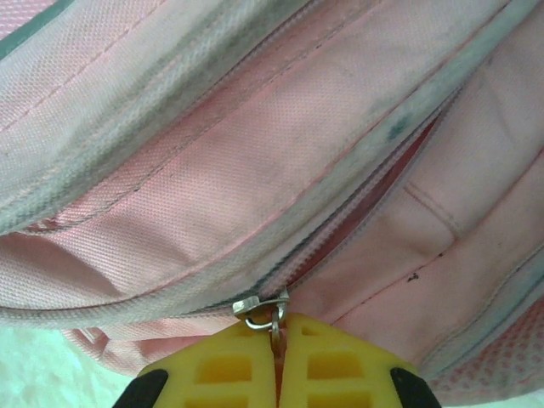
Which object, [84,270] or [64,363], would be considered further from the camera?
[64,363]

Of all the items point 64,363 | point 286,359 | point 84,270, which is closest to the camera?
point 286,359

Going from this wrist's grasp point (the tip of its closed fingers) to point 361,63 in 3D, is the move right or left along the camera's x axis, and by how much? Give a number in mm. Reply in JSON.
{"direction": "right", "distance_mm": 22}

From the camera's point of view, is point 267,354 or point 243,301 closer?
point 267,354

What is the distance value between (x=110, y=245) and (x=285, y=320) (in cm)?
4.9

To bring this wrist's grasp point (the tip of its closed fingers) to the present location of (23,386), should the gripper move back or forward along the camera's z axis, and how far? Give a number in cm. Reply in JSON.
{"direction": "forward", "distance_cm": 14.9}

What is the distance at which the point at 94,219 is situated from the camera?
3.42 inches

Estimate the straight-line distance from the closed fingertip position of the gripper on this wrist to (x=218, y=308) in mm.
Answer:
17

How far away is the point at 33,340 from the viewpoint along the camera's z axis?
0.241m

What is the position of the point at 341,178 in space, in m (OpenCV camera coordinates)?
(0.018, -0.008, 0.089)

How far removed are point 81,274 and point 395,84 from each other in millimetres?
96

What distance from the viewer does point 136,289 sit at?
8.8cm

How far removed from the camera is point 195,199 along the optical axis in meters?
0.087

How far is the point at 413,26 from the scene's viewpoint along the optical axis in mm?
86

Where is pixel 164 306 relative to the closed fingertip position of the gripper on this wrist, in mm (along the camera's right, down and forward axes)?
(-29, -9, -5)

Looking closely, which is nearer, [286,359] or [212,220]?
[286,359]

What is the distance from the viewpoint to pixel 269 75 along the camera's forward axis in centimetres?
8.7

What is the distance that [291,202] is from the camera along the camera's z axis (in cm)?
8.8

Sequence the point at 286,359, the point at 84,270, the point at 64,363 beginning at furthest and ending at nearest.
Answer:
the point at 64,363
the point at 84,270
the point at 286,359

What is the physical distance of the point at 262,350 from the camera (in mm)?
70

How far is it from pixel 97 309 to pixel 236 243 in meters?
0.041

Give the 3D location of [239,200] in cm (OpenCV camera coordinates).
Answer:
(-0.9, -0.2, 8.8)

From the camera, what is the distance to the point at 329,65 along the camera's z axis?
0.086m

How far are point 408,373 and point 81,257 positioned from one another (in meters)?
0.083

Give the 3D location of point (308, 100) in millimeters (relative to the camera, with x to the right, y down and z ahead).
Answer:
(9, -27, 86)

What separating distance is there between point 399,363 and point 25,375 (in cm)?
28.7
